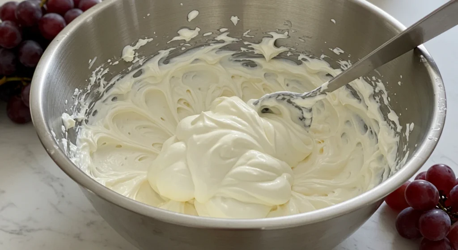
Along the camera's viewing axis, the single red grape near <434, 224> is 42.5 cm out.
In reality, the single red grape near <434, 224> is 2.1 cm wide.
